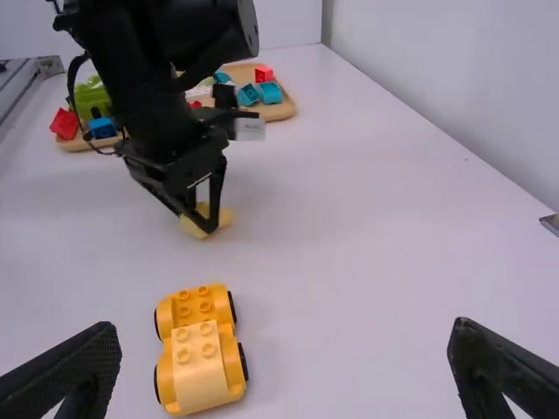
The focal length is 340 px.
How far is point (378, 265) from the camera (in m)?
0.327
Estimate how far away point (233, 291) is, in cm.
30.9
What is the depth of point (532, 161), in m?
0.418
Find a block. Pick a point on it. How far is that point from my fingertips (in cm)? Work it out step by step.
Where the fingertips would meet: pixel (283, 339), depth ≈ 9.5 cm
Block: pixel (187, 307), depth ≈ 26.6 cm
Ahead = object depth - fingertip depth = 26.6 - 9.5 = 17.1 cm
Right of the fingertips ≈ -7.3 cm
Down from the fingertips ≈ 3.9 cm
Straight-line distance = sqrt(ahead^2 + right^2 + down^2) = sqrt(17.1^2 + (-7.3)^2 + 3.9^2) = 19.0 cm
